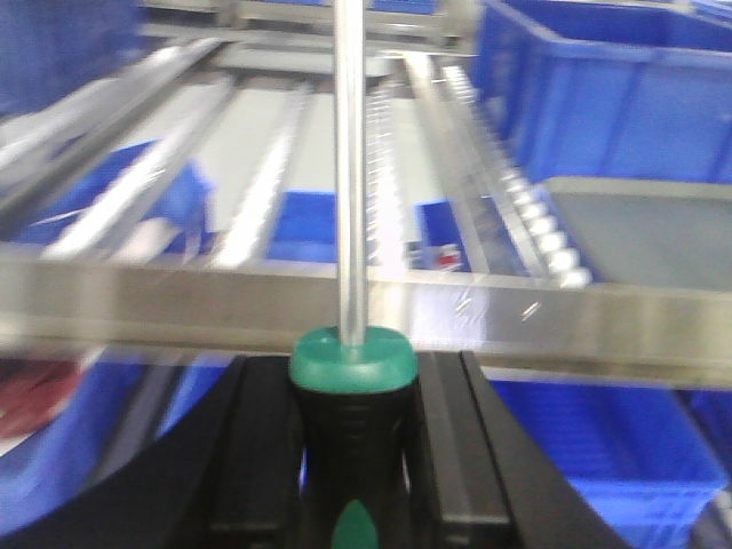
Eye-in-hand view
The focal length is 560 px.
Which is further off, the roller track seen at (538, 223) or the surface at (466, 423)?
The roller track seen at (538, 223), I'd say.
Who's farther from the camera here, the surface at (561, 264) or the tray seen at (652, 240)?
the tray seen at (652, 240)
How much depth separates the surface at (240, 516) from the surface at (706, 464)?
73.1 cm, approximately.
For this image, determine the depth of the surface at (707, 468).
79.8 cm from the camera.
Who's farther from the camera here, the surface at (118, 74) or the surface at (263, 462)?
Farther: the surface at (118, 74)
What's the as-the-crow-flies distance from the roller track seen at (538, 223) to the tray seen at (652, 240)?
It's about 13.5 cm.
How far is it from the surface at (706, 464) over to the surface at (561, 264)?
Best guess: 53.4 cm.
